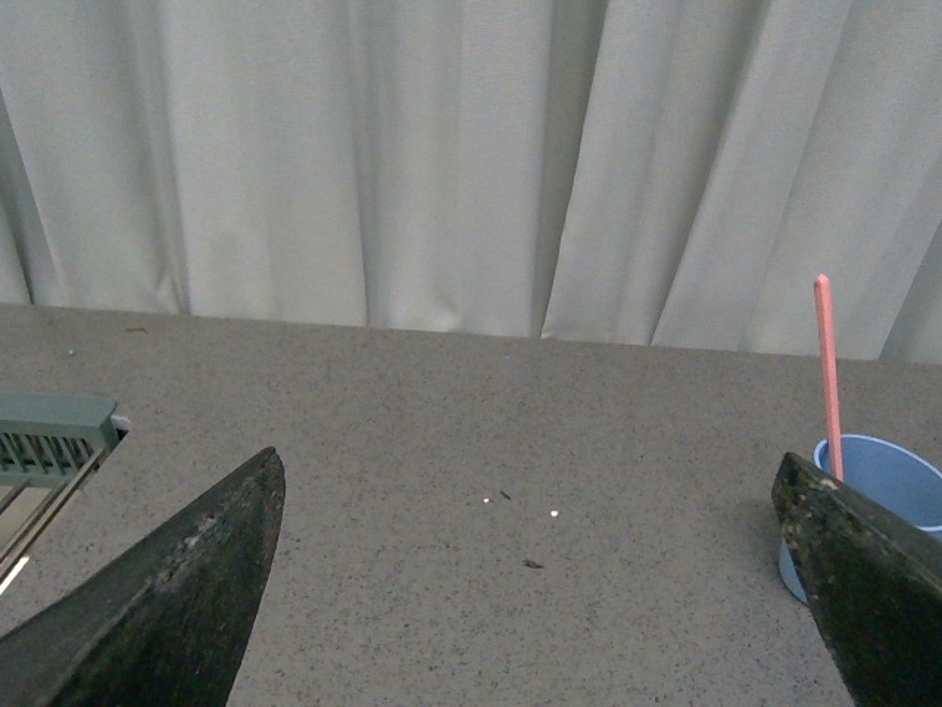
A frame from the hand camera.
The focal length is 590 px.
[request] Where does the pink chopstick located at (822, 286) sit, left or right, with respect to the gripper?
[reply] Right.
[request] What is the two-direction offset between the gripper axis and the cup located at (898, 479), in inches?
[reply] 10.6 inches right, then 7.5 inches down.
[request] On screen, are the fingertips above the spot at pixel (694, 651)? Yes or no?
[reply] Yes.
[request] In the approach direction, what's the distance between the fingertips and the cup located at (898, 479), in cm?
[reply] 21.3 centimeters.
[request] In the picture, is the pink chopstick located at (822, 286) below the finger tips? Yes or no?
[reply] No.
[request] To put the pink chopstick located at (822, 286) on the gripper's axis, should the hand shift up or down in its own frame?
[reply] Down.
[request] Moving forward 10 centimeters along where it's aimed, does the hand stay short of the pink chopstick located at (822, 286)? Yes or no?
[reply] Yes.
